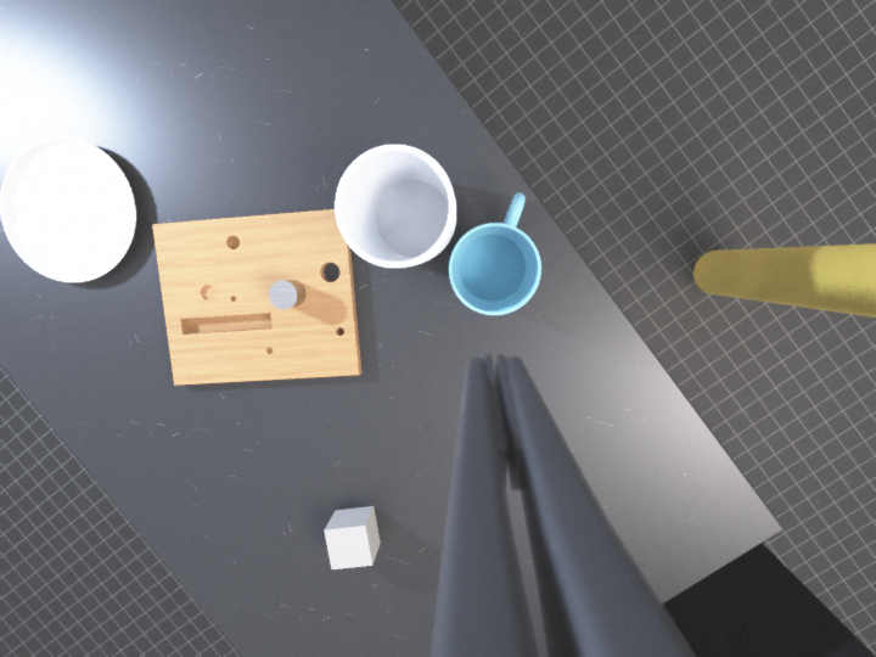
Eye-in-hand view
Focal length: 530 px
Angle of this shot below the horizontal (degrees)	81
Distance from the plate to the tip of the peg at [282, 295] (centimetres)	2.6
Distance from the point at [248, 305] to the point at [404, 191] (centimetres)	19.3
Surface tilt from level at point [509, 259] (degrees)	0
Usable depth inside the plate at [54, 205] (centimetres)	1.1
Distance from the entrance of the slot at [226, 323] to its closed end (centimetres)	1.1
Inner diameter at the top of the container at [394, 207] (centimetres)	8.3
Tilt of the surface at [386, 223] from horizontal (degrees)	0
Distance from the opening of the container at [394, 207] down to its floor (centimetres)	11.6
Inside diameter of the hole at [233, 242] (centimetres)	1.4
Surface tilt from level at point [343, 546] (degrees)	0
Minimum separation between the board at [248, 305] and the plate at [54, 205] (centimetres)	1.7
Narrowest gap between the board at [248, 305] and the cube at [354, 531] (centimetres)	14.4
